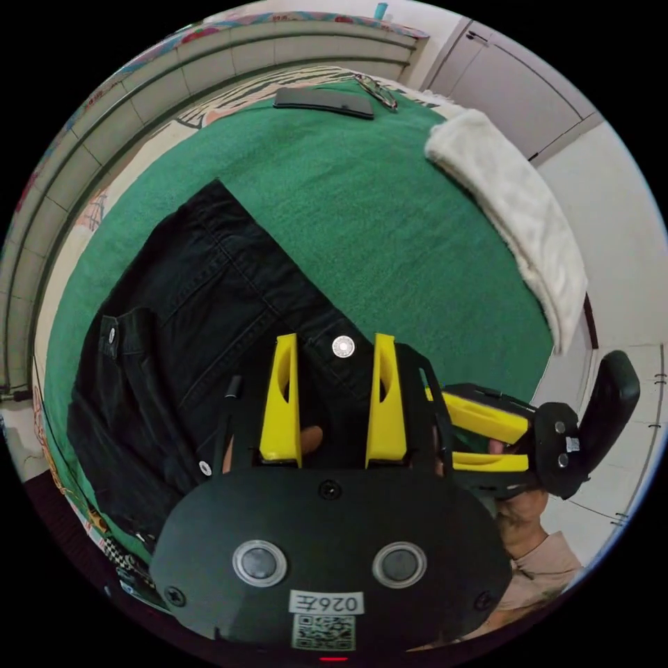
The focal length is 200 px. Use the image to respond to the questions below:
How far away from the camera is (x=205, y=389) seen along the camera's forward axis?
13.2 cm

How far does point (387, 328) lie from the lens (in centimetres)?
16.5

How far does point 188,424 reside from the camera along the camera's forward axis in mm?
127
